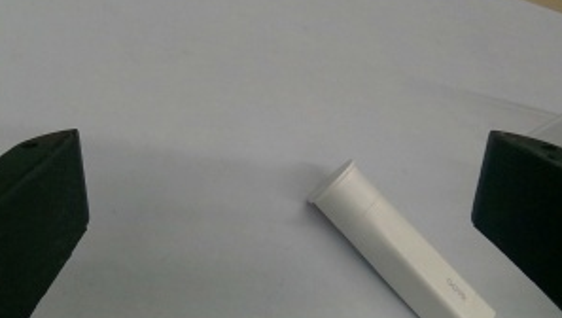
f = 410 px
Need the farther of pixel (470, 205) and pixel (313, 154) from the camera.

pixel (470, 205)

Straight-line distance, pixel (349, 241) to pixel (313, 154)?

4.4 cm

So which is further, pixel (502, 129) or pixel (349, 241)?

pixel (502, 129)

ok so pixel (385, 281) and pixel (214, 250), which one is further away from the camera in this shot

pixel (385, 281)

